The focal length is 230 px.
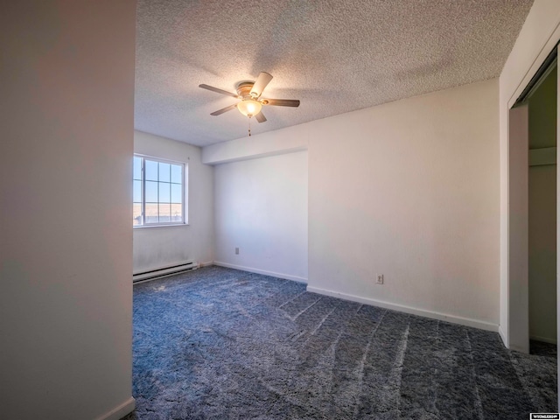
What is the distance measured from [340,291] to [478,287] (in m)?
1.53

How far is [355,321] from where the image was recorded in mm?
2586

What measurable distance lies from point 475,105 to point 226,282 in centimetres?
410

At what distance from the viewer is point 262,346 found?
6.96 feet

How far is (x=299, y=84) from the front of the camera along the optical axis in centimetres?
252

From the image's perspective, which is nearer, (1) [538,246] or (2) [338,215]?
(1) [538,246]

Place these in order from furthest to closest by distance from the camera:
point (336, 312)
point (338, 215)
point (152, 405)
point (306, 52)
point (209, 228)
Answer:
point (209, 228)
point (338, 215)
point (336, 312)
point (306, 52)
point (152, 405)

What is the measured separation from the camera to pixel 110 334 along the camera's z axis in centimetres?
133

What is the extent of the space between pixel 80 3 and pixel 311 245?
324cm

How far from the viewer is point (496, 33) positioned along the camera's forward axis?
1.75 metres

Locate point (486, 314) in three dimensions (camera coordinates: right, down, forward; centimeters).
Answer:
(213, 107, 239)

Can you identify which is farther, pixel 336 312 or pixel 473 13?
pixel 336 312

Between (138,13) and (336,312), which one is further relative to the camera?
(336,312)

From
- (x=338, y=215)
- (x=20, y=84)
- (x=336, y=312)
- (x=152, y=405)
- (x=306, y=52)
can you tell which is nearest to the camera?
(x=20, y=84)

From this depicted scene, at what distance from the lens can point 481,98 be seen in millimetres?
2414

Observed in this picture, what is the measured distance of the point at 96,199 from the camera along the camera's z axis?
1.27 metres

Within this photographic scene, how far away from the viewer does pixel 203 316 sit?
8.93 ft

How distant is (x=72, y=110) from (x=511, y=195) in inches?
127

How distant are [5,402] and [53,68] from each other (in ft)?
4.94

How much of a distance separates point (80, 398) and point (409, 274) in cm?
304

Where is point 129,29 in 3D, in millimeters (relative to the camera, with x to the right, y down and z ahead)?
(-909, -1088, 1399)

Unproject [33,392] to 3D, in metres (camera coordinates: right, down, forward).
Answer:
(-1.12, 0.83, 1.06)

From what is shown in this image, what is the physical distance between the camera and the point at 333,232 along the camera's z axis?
11.0 feet
